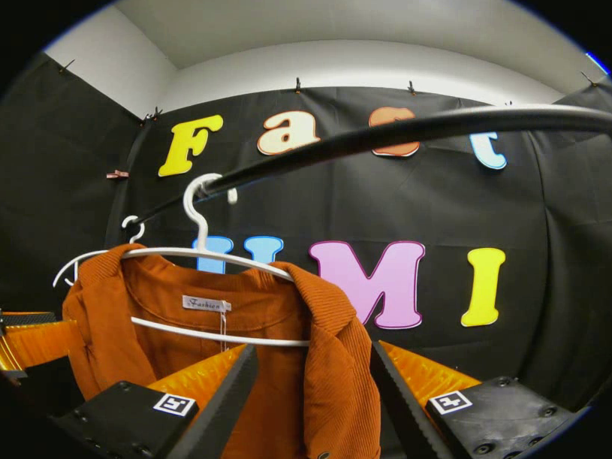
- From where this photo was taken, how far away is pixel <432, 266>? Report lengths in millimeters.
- 646 mm
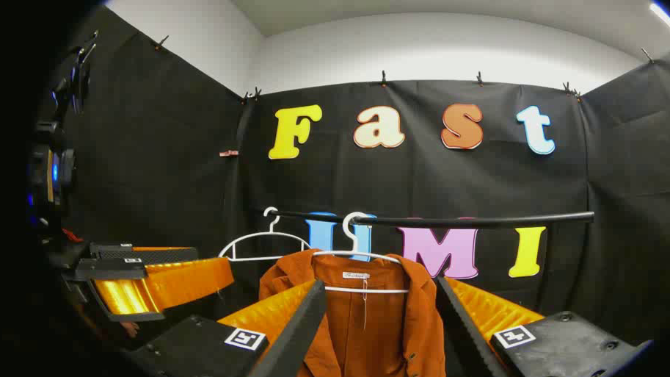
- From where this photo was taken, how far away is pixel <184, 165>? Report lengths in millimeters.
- 968 mm
